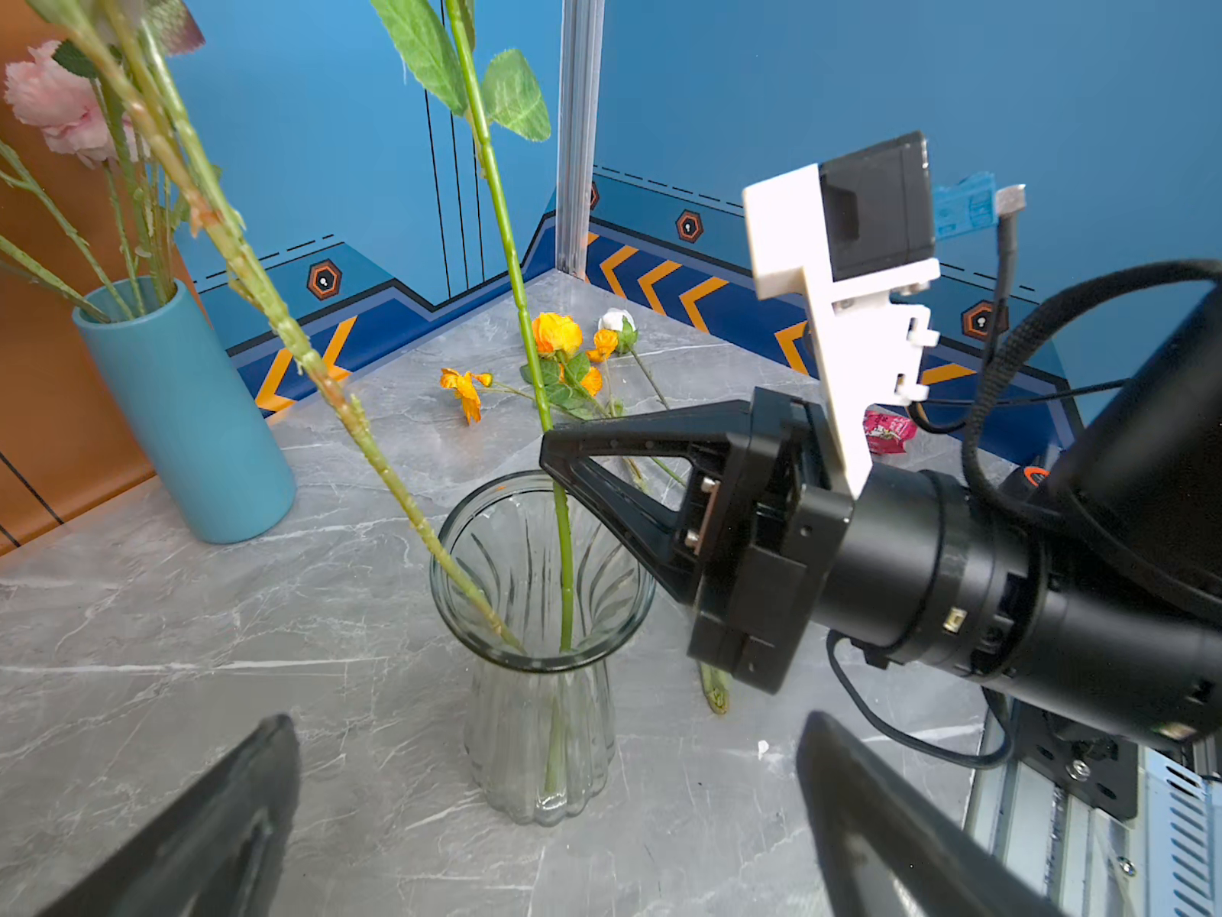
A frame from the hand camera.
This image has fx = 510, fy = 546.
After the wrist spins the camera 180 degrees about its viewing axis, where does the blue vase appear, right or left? right
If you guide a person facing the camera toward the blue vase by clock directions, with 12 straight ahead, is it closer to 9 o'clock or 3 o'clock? 3 o'clock
